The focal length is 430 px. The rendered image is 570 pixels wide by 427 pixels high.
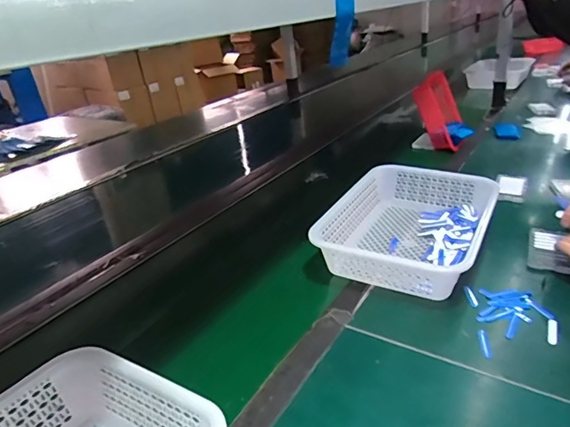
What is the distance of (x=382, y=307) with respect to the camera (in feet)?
2.170

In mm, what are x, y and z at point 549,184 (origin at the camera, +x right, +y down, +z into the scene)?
(637, -70, 995)

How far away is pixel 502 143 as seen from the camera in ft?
4.218

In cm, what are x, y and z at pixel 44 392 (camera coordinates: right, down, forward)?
(-27.3, 20.5, 52.2)

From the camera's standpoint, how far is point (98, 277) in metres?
0.834

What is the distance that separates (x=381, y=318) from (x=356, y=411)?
16.7 centimetres

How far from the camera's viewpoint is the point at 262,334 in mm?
766

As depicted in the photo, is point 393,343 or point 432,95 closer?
point 393,343

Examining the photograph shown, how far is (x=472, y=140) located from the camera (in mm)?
1241

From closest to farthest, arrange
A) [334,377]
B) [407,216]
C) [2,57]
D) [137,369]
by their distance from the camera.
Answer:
[2,57], [137,369], [334,377], [407,216]

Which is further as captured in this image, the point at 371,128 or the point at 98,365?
the point at 371,128

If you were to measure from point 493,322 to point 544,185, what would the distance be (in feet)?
1.881

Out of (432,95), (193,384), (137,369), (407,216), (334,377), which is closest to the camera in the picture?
(137,369)

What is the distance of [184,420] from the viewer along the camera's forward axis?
45.7cm

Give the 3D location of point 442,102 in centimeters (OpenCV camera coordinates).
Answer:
(47.8, -33.9, 128.2)

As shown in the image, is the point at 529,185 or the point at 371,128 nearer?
the point at 529,185

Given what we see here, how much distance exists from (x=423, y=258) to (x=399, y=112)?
1.007m

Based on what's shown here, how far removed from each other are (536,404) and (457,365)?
97 mm

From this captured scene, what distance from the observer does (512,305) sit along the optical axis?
0.632m

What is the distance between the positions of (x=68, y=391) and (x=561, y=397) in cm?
58.2

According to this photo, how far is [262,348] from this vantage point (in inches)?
29.59

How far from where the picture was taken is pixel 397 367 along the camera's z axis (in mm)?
554

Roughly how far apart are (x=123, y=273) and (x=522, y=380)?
0.673 meters
